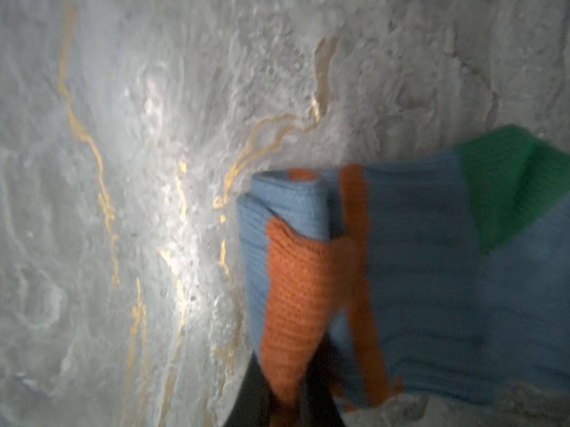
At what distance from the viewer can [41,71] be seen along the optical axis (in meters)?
0.08

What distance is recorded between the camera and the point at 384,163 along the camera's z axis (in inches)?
3.78

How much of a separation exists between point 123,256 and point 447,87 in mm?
143

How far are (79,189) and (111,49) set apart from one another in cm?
5.0

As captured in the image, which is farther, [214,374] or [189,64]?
[214,374]

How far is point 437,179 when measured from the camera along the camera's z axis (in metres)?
0.10

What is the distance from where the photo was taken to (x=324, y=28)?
0.09 metres

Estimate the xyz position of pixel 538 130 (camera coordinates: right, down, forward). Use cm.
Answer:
(10.3, -3.2, 9.8)

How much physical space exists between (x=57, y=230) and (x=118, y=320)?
42 millimetres

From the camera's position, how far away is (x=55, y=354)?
10.2 cm

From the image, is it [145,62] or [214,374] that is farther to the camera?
[214,374]

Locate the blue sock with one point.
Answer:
(433, 258)

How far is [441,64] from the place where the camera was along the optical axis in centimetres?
9.2

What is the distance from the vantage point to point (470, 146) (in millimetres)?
96

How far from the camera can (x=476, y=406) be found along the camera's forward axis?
11.6cm

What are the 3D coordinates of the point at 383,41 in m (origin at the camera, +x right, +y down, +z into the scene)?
(0.037, -0.061, 0.089)

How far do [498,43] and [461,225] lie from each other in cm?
6.7
